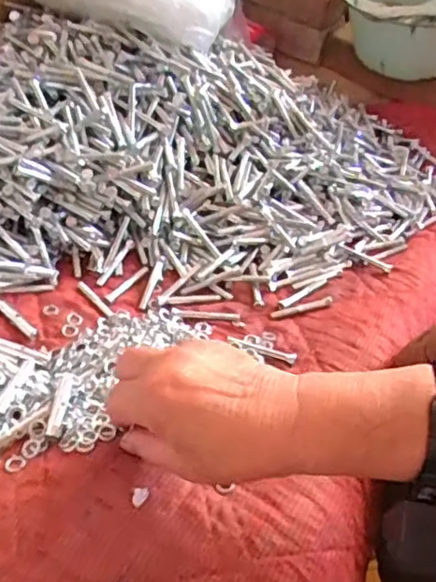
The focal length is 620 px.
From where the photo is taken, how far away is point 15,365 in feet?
1.518

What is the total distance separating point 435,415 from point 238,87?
1.473ft

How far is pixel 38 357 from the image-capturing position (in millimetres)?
474

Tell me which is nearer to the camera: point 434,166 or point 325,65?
point 434,166

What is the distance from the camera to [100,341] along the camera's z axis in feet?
1.617

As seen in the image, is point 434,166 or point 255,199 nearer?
point 255,199

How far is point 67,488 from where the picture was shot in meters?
0.393

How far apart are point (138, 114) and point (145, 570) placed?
0.405 m

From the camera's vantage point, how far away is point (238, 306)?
0.541 metres

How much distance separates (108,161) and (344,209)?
0.243 metres

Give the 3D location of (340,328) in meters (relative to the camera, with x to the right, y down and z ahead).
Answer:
(0.103, 0.031, 0.523)

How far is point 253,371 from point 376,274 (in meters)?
0.266

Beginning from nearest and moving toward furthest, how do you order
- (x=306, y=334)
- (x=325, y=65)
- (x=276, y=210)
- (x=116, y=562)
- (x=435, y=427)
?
(x=435, y=427) < (x=116, y=562) < (x=306, y=334) < (x=276, y=210) < (x=325, y=65)

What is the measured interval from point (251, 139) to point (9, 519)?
421mm

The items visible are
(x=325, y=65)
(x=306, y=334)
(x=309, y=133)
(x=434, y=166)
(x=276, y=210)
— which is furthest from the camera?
(x=325, y=65)

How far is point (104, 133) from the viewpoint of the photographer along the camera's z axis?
0.568 meters

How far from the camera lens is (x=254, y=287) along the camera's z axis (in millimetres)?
566

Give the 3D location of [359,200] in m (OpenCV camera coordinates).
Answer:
(0.149, -0.096, 0.644)

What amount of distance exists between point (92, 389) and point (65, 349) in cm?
4.8

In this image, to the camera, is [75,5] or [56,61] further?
[75,5]

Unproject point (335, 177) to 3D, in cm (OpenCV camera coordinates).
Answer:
(12.4, -12.0, 64.6)

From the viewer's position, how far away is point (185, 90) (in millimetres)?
623

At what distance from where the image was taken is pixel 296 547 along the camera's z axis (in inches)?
15.25
